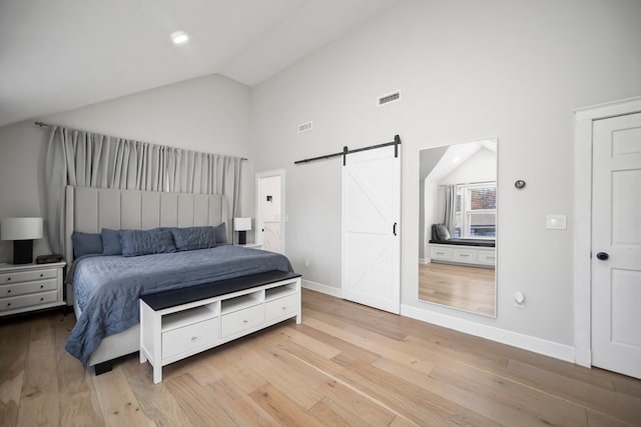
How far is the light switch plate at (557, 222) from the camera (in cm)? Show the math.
Edge pixels: (545, 222), (567, 222)
Physical size ≈ 18.6 cm
Size in pixels = 567 - 545 = 22 px
Focal length ≈ 260 px
Distance = focal length · physical size / size in pixels = 260 · 18.6 / 22 = 219.8 cm
